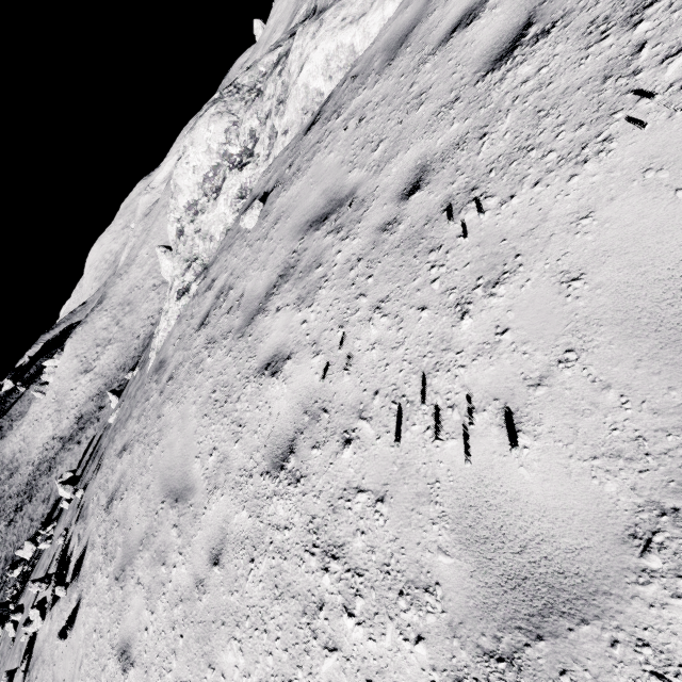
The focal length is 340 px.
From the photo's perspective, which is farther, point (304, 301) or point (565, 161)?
point (304, 301)

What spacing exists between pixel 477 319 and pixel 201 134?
9.69 meters

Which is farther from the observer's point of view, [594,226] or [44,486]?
[44,486]

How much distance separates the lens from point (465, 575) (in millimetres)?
1854

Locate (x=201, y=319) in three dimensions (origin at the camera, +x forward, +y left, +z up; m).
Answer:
(6.66, 2.71, 0.43)

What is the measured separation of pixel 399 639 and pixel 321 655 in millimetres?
716

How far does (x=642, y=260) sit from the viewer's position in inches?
66.4

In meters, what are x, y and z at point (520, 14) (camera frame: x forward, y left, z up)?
(2.96, -1.56, 2.84)

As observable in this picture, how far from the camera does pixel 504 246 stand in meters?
2.25

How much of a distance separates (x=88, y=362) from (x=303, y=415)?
72.6 metres

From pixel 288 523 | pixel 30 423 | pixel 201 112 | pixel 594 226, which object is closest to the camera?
pixel 594 226

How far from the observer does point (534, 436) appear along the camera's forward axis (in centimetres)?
181

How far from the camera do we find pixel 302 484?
2.96 meters

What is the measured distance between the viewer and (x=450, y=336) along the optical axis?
2.33 metres

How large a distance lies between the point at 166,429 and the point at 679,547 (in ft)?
20.0

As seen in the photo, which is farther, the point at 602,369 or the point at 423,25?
the point at 423,25

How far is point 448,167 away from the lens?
293 cm

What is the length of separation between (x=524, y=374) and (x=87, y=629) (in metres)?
7.50

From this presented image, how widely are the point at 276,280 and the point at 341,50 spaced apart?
4.45m

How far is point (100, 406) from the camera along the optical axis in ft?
139

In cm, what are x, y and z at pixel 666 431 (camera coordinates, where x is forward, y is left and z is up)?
(146, -139, -39)

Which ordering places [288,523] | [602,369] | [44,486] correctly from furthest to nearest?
[44,486] > [288,523] > [602,369]

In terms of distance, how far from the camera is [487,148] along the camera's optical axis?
267 cm
